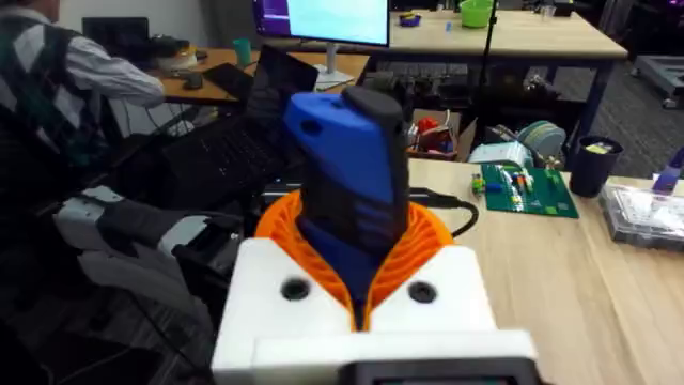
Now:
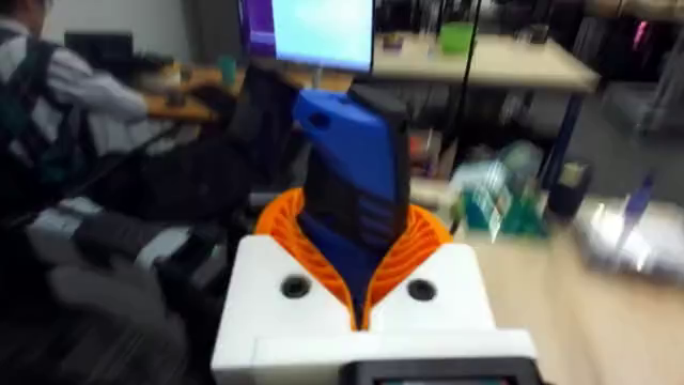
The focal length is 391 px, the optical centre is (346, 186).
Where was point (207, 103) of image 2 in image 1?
[223, 85]
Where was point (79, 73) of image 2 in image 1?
[97, 59]
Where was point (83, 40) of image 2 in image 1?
[100, 24]
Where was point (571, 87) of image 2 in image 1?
[596, 61]
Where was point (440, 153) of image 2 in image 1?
[459, 133]
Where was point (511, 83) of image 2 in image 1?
[533, 58]
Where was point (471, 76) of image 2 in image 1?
[491, 53]
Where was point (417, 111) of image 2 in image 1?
[436, 84]
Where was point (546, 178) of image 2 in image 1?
[569, 155]
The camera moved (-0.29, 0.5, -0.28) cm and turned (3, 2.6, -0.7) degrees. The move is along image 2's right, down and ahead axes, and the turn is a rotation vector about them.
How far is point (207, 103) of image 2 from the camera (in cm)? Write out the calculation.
Same point in image 1: (223, 85)
Lens distortion: small
Corrected for the turn = (223, 85) rotated by (-3, -2.6, 0.7) degrees = (206, 104)
Parallax in x = 206 - 207 = -1 px, too small to triangulate
Depth by eye ≈ 128.4 cm
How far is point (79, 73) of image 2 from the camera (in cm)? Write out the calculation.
Same point in image 1: (97, 59)
Lens distortion: small
Corrected for the turn = (97, 59) rotated by (-3, -2.6, 0.7) degrees = (77, 75)
Parallax in x = 77 - 79 = -2 px, too small to triangulate
Depth by eye ≈ 106.7 cm
